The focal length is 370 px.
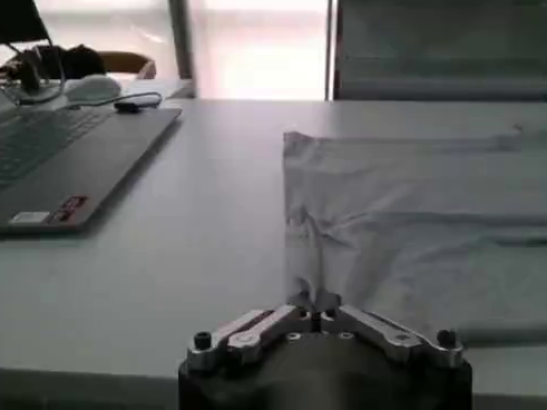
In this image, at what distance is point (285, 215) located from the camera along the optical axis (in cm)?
31.7

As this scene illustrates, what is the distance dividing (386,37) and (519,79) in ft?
1.726

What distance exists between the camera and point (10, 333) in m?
0.214

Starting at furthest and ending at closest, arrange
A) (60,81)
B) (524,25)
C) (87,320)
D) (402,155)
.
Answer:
1. (524,25)
2. (60,81)
3. (402,155)
4. (87,320)

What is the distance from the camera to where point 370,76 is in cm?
121.4

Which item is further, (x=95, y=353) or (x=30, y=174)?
(x=30, y=174)

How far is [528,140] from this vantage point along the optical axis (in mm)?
457

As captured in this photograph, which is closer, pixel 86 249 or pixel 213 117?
pixel 86 249

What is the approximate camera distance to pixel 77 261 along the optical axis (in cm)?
27.3

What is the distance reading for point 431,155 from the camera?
42.7 centimetres

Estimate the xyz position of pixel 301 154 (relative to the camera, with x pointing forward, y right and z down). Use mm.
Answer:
(437, 33, -60)

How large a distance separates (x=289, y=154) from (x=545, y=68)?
1355mm

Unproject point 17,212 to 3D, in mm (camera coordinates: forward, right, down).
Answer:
(315, -214, 6)

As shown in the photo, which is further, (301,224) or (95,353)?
(301,224)

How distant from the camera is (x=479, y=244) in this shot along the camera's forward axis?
10.39 inches

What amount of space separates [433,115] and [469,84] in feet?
2.247

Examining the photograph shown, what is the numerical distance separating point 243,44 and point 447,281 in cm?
171.1

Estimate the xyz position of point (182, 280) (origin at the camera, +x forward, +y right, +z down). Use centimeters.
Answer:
(24.9, -6.1, 5.1)

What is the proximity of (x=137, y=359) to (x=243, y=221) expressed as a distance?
144 millimetres

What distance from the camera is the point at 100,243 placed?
0.292 m

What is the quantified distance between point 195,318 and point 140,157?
10.07 inches

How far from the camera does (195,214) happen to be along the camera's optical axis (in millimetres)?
328

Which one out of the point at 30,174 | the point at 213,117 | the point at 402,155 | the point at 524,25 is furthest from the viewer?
the point at 524,25
